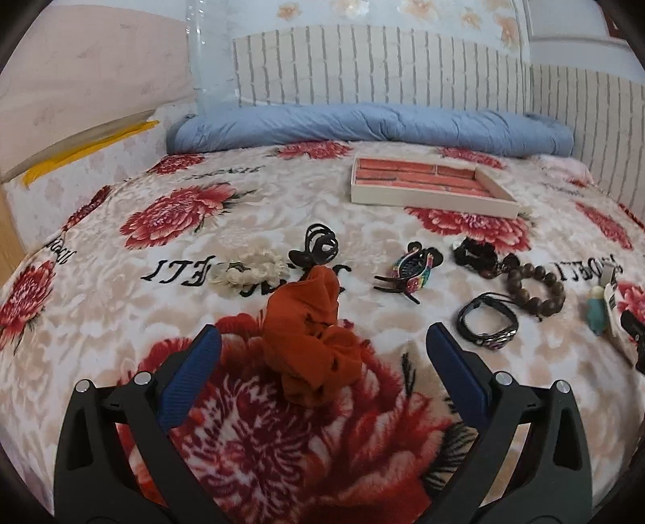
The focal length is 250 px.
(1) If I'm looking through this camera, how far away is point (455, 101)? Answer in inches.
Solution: roughly 42.6 inches
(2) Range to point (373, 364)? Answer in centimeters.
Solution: roughly 17.8 centimeters
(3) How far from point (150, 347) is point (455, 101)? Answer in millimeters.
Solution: roughly 1624 millimeters
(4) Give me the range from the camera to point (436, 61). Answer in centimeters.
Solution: roughly 95.6 centimeters
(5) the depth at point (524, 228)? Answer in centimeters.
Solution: roughly 35.5 centimeters
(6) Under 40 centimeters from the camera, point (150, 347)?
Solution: yes
